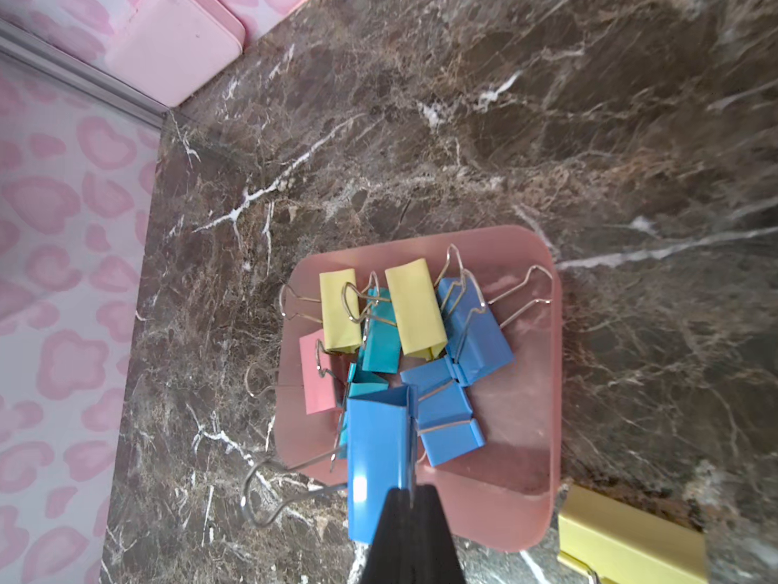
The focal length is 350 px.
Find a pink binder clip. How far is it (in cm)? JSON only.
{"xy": [320, 365], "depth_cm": 23.7}
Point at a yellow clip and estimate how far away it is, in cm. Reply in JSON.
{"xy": [411, 290], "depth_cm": 20.2}
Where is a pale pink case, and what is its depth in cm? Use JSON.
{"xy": [180, 38], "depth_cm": 41.5}
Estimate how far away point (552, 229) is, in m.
0.193
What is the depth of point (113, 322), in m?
0.544
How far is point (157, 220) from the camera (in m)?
0.526
